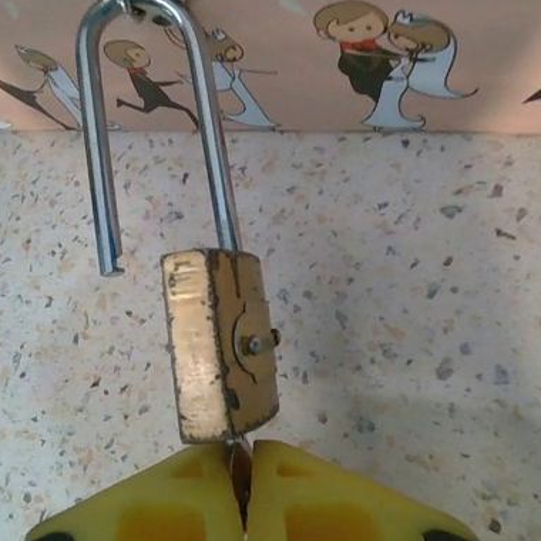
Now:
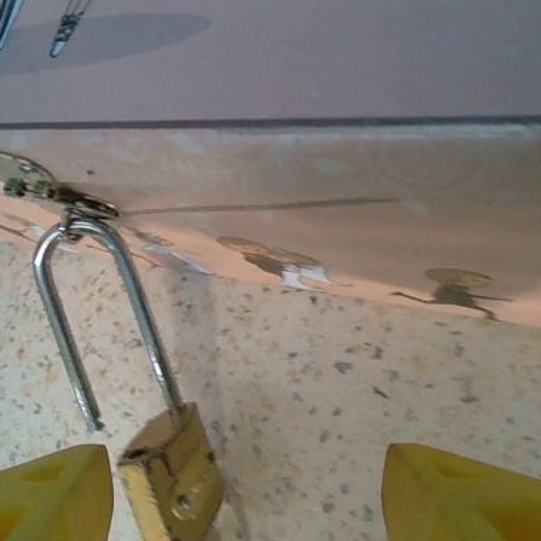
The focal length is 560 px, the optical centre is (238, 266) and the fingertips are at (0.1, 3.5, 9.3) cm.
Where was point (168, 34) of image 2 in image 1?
out of view
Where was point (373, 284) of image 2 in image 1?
[513, 77]
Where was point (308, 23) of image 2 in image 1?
out of view
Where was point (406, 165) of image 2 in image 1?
out of view
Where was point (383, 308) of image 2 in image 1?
[499, 141]
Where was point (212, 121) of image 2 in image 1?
out of view
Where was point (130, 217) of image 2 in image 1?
out of view
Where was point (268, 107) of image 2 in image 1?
out of view
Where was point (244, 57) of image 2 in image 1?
out of view
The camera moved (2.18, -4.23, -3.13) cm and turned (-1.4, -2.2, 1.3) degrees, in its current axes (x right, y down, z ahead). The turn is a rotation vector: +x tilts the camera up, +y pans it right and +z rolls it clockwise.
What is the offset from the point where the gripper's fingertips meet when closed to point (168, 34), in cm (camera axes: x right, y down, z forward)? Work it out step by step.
Match in image 1: out of view, so can't triangulate
Depth by eye ≈ 9.4 cm
Right of the camera = (x − centre x) × depth / focal length = (168 − 238) × 9.4 / 560 = -1.2 cm
Down from the camera = (y − centre y) × depth / focal length = (34 − 266) × 9.4 / 560 = -3.9 cm
From the fingertips = (right, down, depth) − fingertips = (-1.2, -3.9, 9.4) − (0.1, 3.5, 9.3) = (-1.3, -7.4, 0.1) cm
If I closed now, would that point be between the fingertips? no
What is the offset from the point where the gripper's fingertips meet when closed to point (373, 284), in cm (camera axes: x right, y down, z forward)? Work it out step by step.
Match in image 1: (513, 77)
Lens distortion: small
Corrected for the turn = (513, 77) rotated by (1.4, 2.2, -1.3) degrees = (538, 51)
Disparity in y = 51 − 284 = -233 px
Pixels from centre = 51 − 266 = -215 px
Depth = (focal length × move down − pixels from centre × move ahead) / disparity = (560 × (-4.23) − (-215) × (-3.13)) / (-233) = (-2368.8 − 672.95) / (-233) = -3041.75 / (-233) = 13.1 cm
Right of the camera = (x − centre x) × depth / focal length = (373 − 238) × 13.1 / 560 = 3.2 cm
Down from the camera = (y − centre y) × depth / focal length = (284 − 266) × 13.1 / 560 = 0.4 cm
From the fingertips = (right, down, depth) − fingertips = (3.2, 0.4, 13.1) − (0.1, 3.5, 9.3) = (3.1, -3.1, 3.8) cm
If I closed now, would that point be between the fingertips? no
